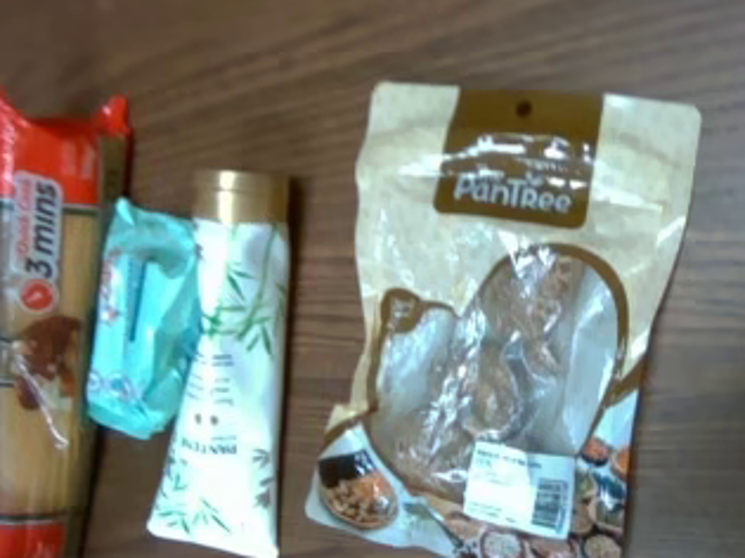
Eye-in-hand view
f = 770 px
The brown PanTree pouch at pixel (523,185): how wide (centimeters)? 14.0 cm
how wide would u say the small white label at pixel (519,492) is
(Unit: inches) 1.8 in
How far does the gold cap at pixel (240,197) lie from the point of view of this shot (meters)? 0.380 m
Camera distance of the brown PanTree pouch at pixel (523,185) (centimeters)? 35.1 cm
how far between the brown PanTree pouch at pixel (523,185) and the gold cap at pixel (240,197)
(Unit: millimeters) 141 mm
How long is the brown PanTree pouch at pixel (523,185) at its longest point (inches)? 8.8 in
